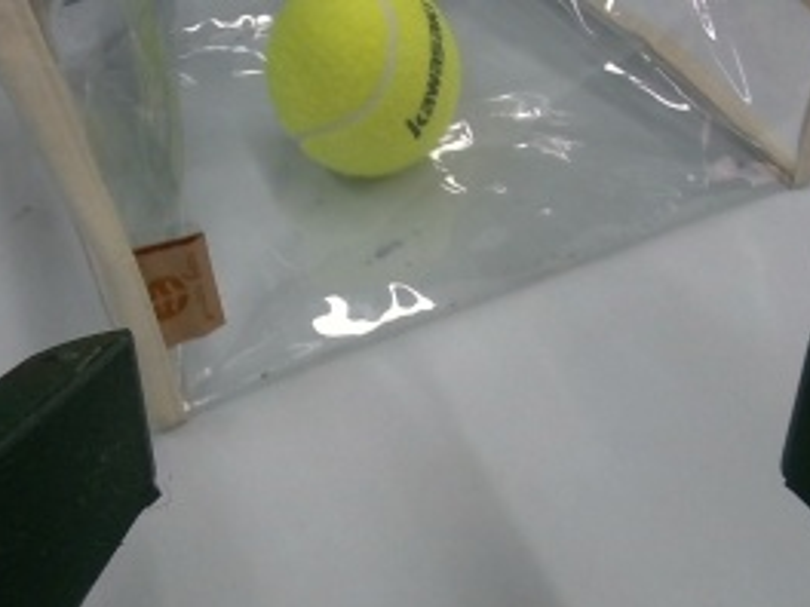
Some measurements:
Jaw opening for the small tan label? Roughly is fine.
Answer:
16 millimetres.
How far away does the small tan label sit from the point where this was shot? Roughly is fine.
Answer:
166 millimetres.
